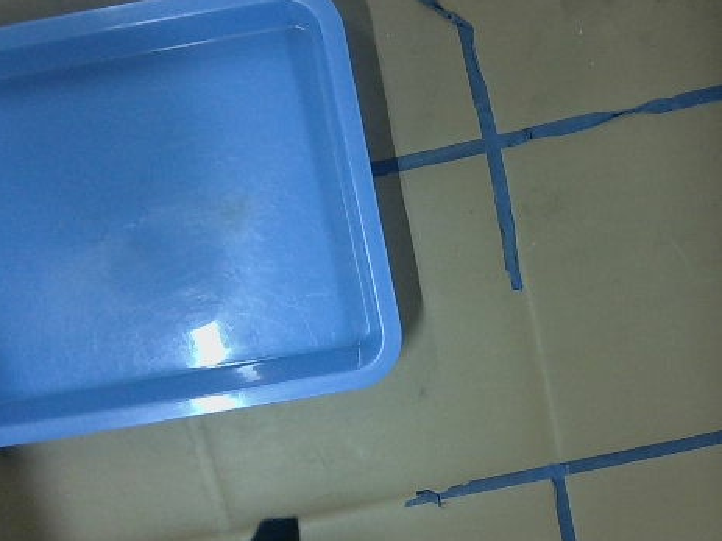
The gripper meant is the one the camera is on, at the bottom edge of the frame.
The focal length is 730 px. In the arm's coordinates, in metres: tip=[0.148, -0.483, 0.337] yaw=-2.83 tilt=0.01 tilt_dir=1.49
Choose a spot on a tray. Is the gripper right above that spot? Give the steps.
Tray: pixel (173, 258)
Going straight down, the gripper lands at: (483, 295)
Offset right in the picture ≈ -0.211 m
Offset up in the picture ≈ 0.031 m
Picture right, in the arm's axes = (cos(yaw), sin(yaw)) = (cos(-2.83), sin(-2.83)) = (-0.952, -0.307)
Picture up, in the arm's axes = (-sin(yaw), cos(yaw)) = (0.307, -0.952)
Move = offset right × picture right + offset up × picture up = -0.211 × (-0.952, -0.307) + 0.031 × (0.307, -0.952) = (0.210, 0.035) m
New position = tip + move = (0.148, -0.483) + (0.210, 0.035) = (0.358, -0.448) m
Length of the move = √(0.210² + 0.035²) = 0.213 m
Lined up (within 0.02 m)? 0.213 ≥ 0.02, so no
